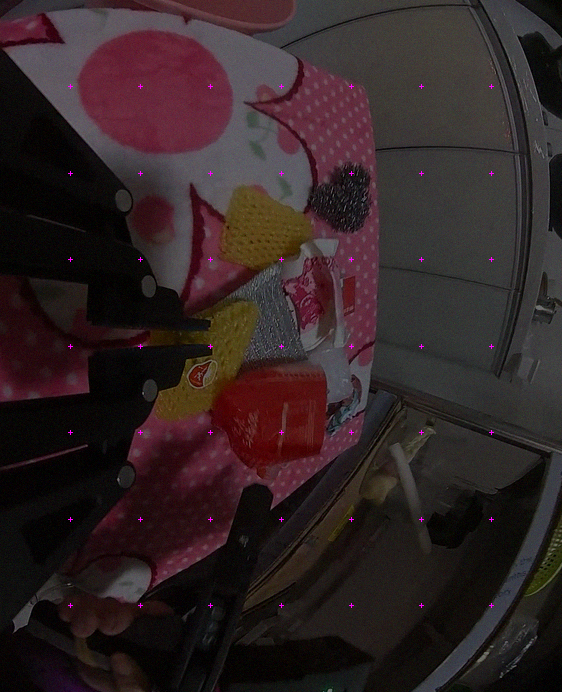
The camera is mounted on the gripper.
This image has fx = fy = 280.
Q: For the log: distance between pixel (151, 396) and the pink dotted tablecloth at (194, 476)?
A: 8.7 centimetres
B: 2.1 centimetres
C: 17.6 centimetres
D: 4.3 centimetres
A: C
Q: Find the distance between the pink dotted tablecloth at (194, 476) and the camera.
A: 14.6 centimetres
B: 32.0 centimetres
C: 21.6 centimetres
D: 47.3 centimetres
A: C
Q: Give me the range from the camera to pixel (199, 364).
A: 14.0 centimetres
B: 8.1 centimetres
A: A
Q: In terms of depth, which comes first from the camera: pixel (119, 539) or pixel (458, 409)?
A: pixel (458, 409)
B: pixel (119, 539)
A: B
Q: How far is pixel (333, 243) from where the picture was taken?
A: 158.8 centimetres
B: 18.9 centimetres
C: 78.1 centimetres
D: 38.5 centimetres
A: B
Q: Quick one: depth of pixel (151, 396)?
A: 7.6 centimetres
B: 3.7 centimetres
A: A
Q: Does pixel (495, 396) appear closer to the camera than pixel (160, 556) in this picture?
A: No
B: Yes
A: A
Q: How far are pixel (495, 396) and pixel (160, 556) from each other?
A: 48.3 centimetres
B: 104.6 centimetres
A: B
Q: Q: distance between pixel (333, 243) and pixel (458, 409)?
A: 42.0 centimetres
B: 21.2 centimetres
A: A
